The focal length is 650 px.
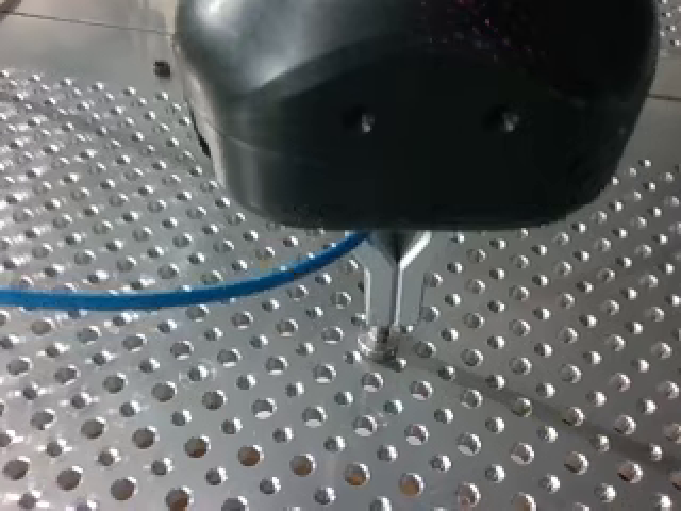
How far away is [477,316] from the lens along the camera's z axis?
287 mm

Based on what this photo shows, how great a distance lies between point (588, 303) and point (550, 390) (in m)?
0.053

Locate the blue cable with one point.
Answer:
(98, 297)

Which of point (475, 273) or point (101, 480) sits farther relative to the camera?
point (475, 273)

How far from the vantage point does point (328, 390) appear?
25.8cm

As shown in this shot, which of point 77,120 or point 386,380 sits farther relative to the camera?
point 77,120

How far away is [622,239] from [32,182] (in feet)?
0.981

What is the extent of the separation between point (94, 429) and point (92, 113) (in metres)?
0.200

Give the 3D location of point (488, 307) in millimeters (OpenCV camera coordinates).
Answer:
(67, 24, 293)

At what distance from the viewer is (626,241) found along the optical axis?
1.058 ft

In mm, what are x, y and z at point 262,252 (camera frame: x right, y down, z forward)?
(-37, -2, 309)

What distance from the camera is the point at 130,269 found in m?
0.301

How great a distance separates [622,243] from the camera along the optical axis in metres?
0.321

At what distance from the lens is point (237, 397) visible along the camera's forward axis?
0.835 ft

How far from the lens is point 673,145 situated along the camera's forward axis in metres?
0.376

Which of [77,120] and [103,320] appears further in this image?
[77,120]

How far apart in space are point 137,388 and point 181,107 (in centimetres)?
18.9

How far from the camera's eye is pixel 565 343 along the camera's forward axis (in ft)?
0.914
